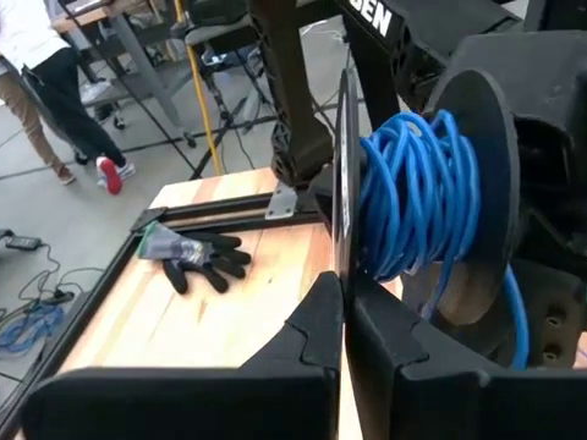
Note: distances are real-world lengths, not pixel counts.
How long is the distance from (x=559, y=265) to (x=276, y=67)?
0.369 metres

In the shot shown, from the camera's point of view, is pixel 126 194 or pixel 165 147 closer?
pixel 126 194

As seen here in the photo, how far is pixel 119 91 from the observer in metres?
3.180

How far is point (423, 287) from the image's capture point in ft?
0.469

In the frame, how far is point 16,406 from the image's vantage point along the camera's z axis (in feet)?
1.786

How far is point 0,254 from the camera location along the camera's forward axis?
2.620 m

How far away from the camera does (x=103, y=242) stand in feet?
7.618

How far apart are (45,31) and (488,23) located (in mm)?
2729

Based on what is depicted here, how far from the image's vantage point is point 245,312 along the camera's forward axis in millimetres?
559

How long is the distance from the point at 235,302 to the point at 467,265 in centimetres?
49.7

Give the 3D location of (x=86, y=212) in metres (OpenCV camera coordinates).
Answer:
(-1.393, -0.053, 2.689)

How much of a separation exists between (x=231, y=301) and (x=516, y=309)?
493mm

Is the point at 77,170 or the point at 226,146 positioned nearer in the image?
the point at 226,146

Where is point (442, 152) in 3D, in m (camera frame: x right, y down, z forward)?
(0.042, -0.019, 0.110)

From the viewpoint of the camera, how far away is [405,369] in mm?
57

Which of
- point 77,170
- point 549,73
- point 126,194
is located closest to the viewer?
point 549,73

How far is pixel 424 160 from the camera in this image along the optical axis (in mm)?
108
